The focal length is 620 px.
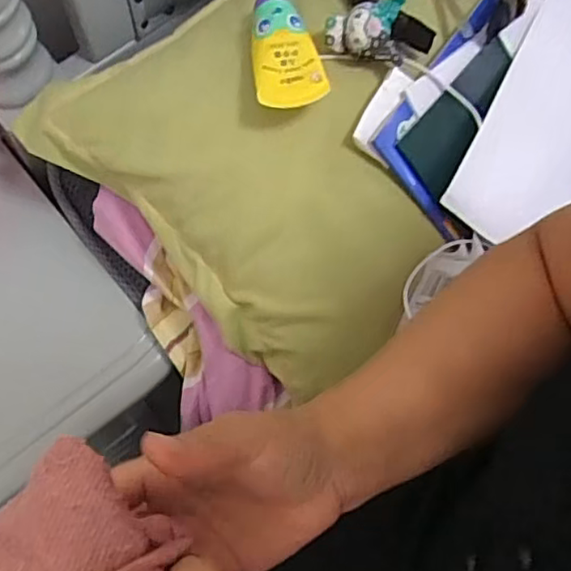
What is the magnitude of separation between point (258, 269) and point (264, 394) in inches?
5.30

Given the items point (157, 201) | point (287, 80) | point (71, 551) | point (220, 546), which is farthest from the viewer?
point (157, 201)

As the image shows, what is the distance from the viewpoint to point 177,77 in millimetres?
539

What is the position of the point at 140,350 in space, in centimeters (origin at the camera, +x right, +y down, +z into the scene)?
(-15.0, 6.8, 62.4)

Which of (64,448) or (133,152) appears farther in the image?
(133,152)

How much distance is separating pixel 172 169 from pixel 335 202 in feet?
0.444

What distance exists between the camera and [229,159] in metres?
0.511

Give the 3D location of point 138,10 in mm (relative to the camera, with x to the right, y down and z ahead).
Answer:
(-155, -279, 674)

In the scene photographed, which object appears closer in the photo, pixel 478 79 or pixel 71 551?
pixel 71 551

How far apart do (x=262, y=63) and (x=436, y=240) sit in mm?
197

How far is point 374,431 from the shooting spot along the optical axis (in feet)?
1.030

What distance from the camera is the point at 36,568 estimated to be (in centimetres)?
19.8

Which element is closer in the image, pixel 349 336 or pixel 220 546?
pixel 220 546

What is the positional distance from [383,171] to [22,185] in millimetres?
431

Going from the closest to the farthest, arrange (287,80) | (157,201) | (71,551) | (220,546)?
(71,551), (220,546), (287,80), (157,201)

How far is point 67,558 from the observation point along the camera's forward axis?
201mm

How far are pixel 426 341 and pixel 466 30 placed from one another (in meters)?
0.296

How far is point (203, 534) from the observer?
0.297 meters

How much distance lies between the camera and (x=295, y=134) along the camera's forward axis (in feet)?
1.685

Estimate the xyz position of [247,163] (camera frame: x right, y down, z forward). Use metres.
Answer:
(-0.032, -0.094, 0.510)

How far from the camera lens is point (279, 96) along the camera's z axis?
48.2 centimetres

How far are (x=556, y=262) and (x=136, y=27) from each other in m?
0.513

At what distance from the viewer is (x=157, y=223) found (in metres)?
0.557
